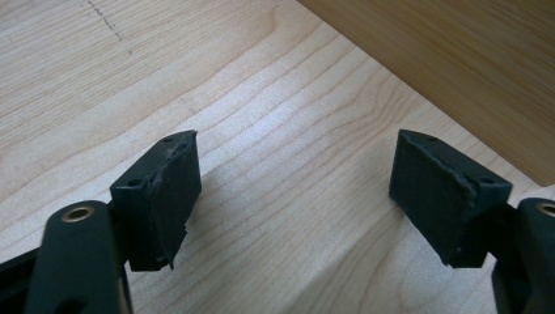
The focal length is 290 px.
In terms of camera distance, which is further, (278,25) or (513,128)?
(278,25)

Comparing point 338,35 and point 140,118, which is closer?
point 140,118

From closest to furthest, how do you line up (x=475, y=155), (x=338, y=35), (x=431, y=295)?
1. (x=431, y=295)
2. (x=475, y=155)
3. (x=338, y=35)

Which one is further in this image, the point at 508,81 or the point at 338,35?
the point at 338,35

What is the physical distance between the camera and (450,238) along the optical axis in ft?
0.23

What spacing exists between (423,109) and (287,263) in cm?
8.4

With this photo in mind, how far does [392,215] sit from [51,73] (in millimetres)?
153

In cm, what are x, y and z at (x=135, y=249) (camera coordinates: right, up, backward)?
(-3.4, -2.2, -6.8)

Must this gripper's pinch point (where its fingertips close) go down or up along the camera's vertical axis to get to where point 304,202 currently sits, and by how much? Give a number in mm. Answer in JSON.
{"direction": "down", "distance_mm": 21}

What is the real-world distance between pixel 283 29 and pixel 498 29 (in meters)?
0.09

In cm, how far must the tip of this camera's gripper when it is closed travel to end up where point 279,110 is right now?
1.8

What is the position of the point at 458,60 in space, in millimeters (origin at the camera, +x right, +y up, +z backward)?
(64, 34, -100)

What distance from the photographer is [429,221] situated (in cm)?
7.6

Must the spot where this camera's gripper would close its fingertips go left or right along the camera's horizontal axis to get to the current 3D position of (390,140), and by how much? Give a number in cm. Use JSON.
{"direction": "right", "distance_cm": 4.0}

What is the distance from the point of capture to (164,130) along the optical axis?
0.369ft

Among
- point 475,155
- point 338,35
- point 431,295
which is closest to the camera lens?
point 431,295

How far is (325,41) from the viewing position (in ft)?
0.44

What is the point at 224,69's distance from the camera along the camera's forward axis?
126 millimetres

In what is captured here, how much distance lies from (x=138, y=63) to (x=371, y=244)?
122 mm

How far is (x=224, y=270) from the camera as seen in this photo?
0.09 metres

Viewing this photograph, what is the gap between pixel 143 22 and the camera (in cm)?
13.8

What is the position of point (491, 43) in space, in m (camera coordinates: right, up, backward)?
(0.067, 0.036, -0.088)

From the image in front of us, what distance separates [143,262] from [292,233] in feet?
0.15

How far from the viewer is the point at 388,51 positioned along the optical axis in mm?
121

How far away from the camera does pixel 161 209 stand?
6.9 centimetres

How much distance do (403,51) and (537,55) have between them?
0.04 m

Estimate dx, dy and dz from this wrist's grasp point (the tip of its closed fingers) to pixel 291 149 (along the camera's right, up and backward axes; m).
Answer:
(0.000, -0.002, -0.002)
